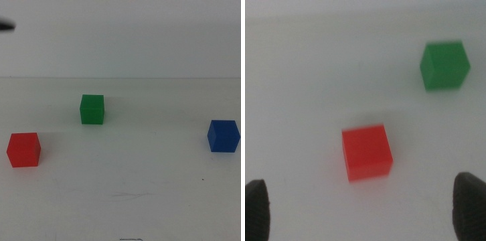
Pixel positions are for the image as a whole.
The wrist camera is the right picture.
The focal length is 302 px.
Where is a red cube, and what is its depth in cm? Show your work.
Location: (368, 153)
Edges: (362, 126), (372, 178)
Size in the image = √((372 - 362)² + (178 - 126)²) = 53 px
Actual size ≈ 6.4 cm
Depth = focal length × actual size / size in the image = 302 × 6.4 / 53 = 36.5 cm
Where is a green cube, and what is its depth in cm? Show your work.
Location: (444, 65)
Edges: (419, 67), (469, 63)
Size in the image = √((469 - 419)² + (67 - 63)²) = 50 px
Actual size ≈ 7.3 cm
Depth = focal length × actual size / size in the image = 302 × 7.3 / 50 = 44.1 cm
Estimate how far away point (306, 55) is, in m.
0.477
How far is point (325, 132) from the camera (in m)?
0.404
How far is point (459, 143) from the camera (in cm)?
39.7
